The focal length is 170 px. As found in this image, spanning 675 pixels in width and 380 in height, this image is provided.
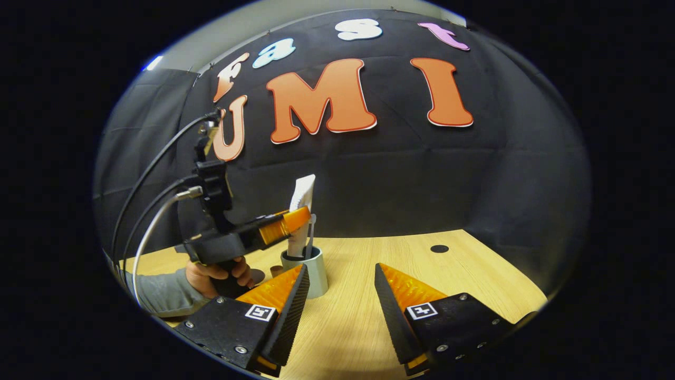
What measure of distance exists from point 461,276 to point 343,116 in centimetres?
58.2

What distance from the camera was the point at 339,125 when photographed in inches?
19.04

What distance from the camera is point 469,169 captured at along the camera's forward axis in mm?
422

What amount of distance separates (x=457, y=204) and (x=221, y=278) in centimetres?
64.4

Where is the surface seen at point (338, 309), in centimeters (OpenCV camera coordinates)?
(-0.1, 23.6, 23.9)

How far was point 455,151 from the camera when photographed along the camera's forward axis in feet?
1.37

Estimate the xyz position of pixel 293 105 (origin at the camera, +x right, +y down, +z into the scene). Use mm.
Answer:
(-155, -346, 494)

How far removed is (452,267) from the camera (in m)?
0.30

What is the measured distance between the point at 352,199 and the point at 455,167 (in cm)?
36.9

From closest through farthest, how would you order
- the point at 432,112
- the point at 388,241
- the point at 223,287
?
the point at 223,287 < the point at 432,112 < the point at 388,241

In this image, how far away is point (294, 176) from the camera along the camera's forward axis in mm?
588

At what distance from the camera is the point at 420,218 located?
0.53 meters

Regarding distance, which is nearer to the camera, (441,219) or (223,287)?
(223,287)

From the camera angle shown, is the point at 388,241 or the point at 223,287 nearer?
the point at 223,287

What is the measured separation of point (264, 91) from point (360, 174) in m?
0.53

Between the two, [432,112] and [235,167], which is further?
[235,167]

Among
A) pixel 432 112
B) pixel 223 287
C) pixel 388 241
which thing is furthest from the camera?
pixel 388 241

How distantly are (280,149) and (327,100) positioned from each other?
256 mm

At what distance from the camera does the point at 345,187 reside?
55.6cm

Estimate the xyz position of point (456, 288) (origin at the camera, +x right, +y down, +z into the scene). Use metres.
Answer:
(0.233, 0.211, 0.221)

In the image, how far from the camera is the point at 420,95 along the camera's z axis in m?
0.39

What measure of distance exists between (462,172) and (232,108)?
95.6 centimetres

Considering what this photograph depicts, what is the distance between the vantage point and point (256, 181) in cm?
63.3
